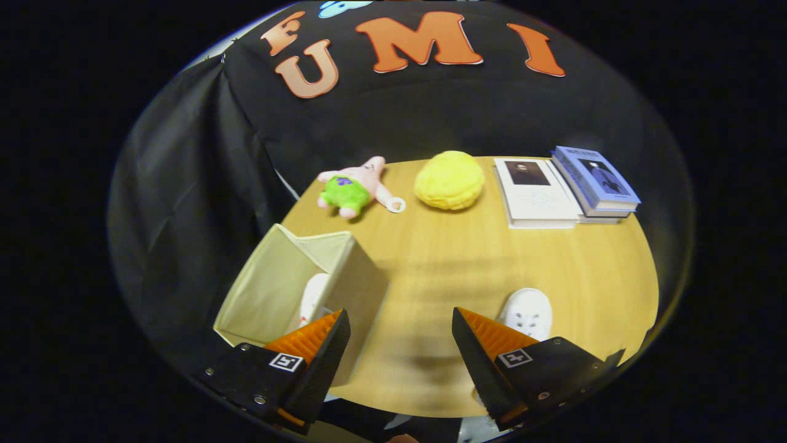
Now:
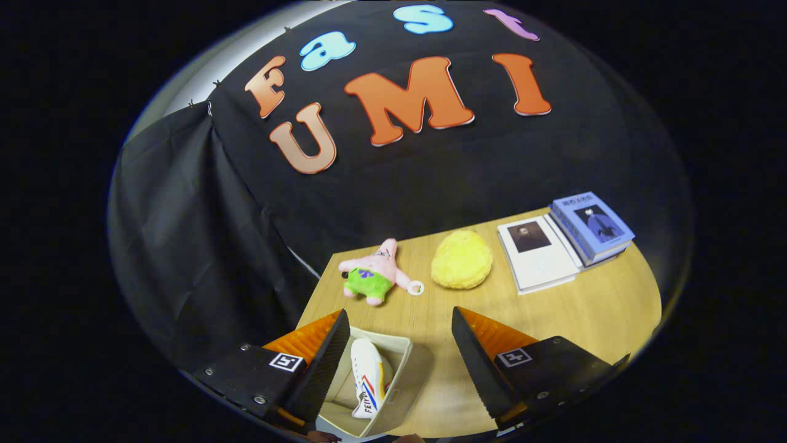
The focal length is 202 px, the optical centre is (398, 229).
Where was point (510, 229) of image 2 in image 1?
[507, 163]
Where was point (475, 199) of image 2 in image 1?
[474, 135]
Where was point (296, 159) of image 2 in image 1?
[297, 85]
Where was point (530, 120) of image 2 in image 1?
[541, 77]
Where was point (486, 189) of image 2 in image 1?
[486, 126]
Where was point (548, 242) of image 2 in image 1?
[547, 183]
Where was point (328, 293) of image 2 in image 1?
[303, 211]
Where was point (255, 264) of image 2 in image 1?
[239, 189]
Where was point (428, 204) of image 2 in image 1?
[424, 133]
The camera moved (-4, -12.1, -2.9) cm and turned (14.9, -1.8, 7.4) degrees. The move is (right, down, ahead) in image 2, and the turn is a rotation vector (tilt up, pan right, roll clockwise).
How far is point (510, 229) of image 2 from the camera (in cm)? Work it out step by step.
In image 1: (507, 163)
Lens distortion: too large to triangulate
Estimated depth ≈ 56.0 cm
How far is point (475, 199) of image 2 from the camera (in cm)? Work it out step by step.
In image 1: (474, 135)
Lens distortion: too large to triangulate
Estimated depth ≈ 71.3 cm
